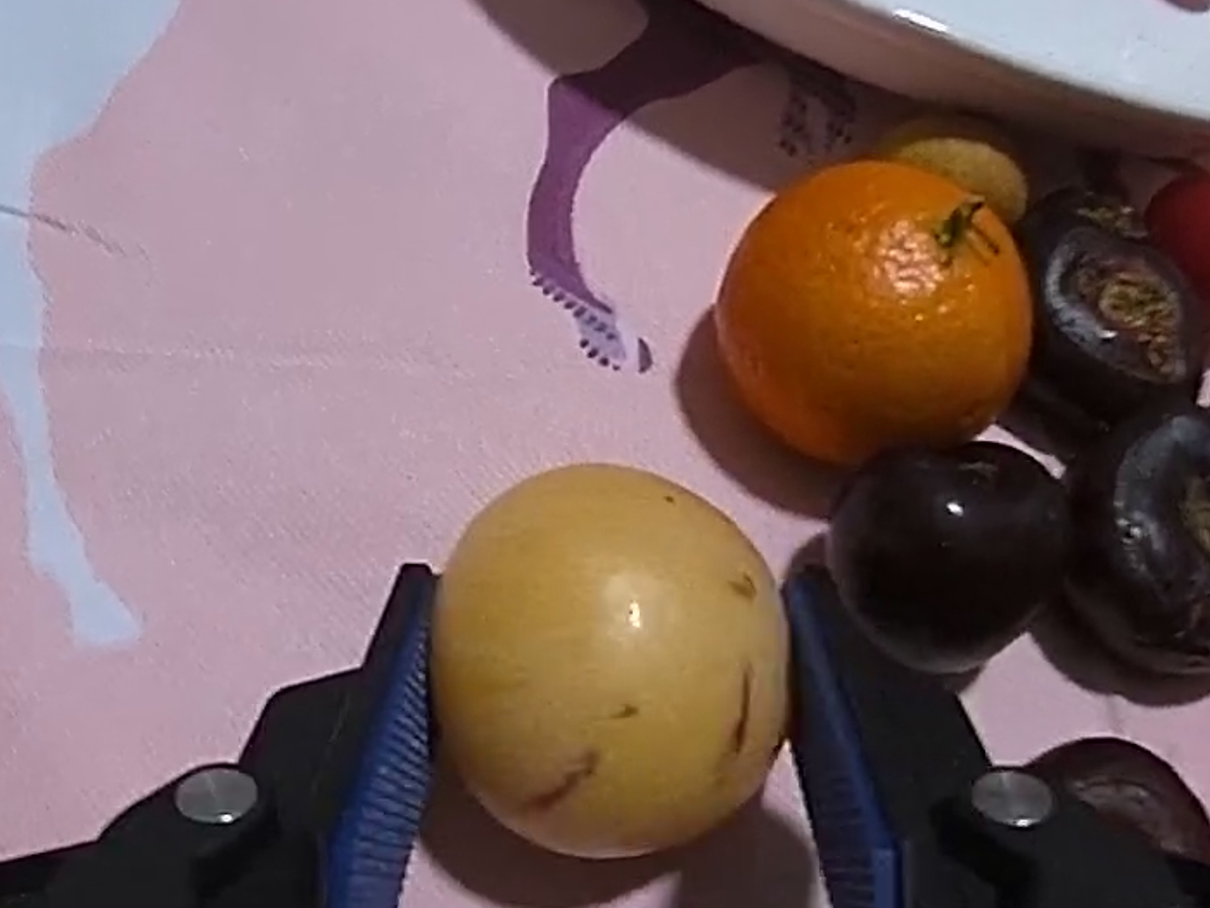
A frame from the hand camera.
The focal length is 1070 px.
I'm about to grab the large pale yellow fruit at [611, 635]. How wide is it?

around 1.4 inches

